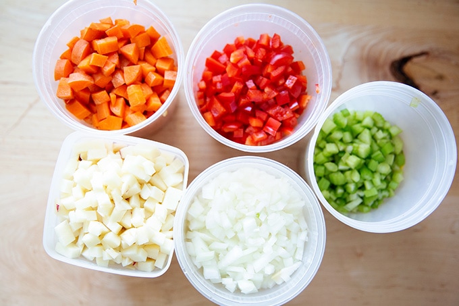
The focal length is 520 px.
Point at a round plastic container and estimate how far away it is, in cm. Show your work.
Position in the image: (416, 150)
Opposite edges: (395, 82), (404, 228)
Span in pixels = √((404 − 395)² + (228 − 82)²) = 146 px
Actual span ≈ 11.6 cm
Distance from the camera = focal length × actual span ÷ span in pixels = 520 × 11.6 ÷ 146 = 41.3 cm
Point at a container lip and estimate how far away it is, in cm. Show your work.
Position in the image: (447, 153)
Opposite edges: (385, 81), (395, 231)
Span in pixels = √((395 − 385)² + (231 − 81)²) = 150 px
Actual span ≈ 11.4 cm
Distance from the camera = focal length × actual span ÷ span in pixels = 520 × 11.4 ÷ 150 = 39.5 cm
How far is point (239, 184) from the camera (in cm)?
39.3
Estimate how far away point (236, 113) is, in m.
0.42
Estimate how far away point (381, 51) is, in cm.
44.4
